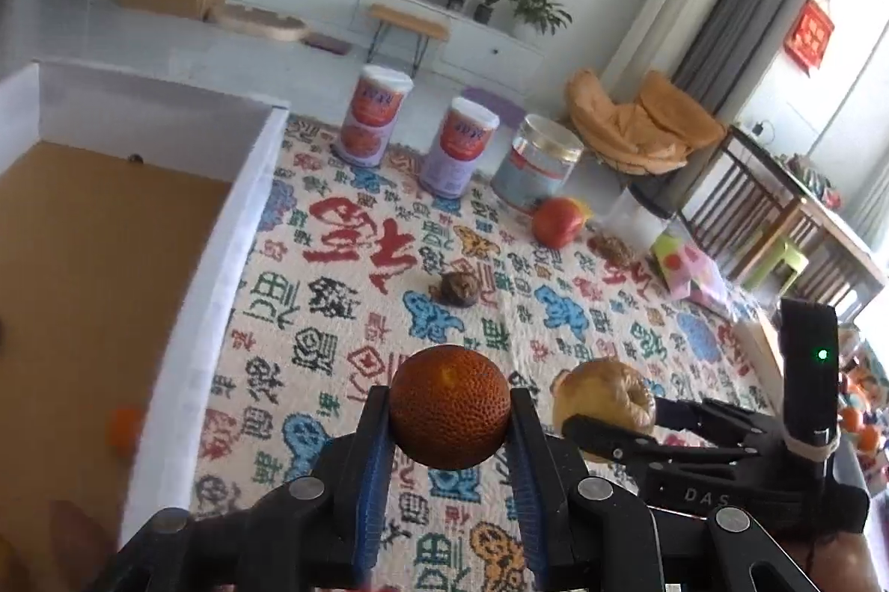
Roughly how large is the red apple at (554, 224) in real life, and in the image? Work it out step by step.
Real size ≈ 6.9 cm
Edge pixels: (543, 244), (570, 200)
Apparent size = √((570 - 543)² + (244 - 200)²) = 52 px
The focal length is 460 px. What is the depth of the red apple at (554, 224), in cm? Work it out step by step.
Depth = focal length · real size / apparent size = 460 · 6.9 / 52 = 61.0 cm
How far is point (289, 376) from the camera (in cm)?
32.1
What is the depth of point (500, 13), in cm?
251.5
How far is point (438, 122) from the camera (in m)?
2.120
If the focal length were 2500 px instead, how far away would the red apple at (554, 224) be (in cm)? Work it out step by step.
Depth = focal length · real size / apparent size = 2500 · 6.9 / 52 = 331.7 cm
